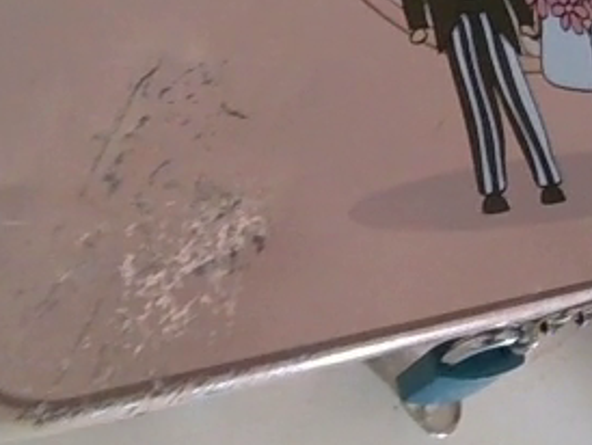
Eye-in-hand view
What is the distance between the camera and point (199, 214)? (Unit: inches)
5.1 inches.
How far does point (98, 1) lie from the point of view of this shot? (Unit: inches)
5.1 inches.
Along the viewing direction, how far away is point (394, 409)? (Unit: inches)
9.1 inches.
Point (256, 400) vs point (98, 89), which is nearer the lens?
Point (98, 89).
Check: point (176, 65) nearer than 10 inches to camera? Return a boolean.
True
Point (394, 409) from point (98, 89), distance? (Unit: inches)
5.4 inches.
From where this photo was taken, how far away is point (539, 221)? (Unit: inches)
6.3 inches.
